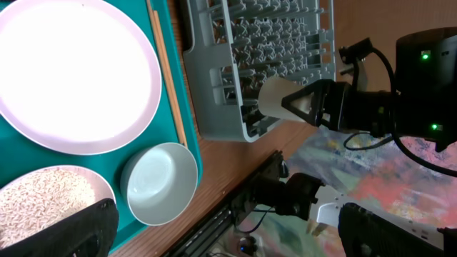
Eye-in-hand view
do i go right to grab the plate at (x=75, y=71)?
no
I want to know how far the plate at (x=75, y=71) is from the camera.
276 millimetres, roughly.
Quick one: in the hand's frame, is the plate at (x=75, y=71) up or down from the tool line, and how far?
The plate at (x=75, y=71) is 13 millimetres up.
